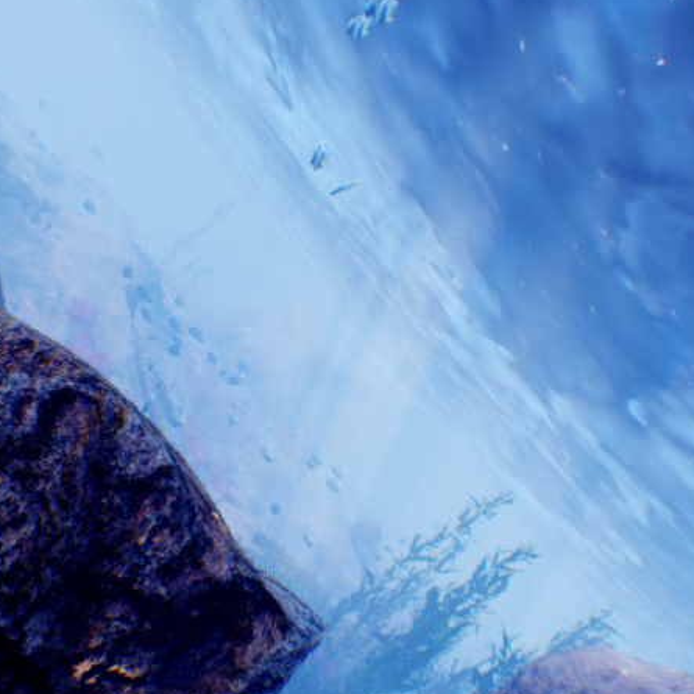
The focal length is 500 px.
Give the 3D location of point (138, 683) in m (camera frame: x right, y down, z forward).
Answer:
(-1.02, 1.64, 2.26)

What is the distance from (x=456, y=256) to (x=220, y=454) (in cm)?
1389

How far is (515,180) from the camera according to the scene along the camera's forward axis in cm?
1201

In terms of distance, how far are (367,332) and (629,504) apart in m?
31.0

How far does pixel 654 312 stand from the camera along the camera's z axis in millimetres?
11346

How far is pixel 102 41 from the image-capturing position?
224ft

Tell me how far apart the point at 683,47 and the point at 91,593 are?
348 inches

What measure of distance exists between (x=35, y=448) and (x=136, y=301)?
2179 centimetres

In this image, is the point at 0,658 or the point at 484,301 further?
the point at 484,301

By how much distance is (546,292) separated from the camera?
47.6 feet

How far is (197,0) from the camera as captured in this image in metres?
21.6

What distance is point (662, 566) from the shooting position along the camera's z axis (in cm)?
2338

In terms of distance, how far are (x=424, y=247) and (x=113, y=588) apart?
18705 millimetres

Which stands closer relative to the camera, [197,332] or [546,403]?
[197,332]

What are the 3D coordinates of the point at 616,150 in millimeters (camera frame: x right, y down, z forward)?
(4429, -3266, 9107)

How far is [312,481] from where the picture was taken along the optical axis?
35200 millimetres

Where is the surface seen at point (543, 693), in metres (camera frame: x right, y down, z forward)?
(2.83, 5.11, 7.56)

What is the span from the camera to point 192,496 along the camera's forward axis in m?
2.54

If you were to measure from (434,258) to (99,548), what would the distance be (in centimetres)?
1866

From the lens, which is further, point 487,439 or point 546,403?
point 487,439

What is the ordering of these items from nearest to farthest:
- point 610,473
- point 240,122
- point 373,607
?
point 373,607 → point 610,473 → point 240,122

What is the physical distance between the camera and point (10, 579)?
1.75 metres

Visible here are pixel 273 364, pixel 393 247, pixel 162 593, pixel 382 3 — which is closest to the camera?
pixel 162 593
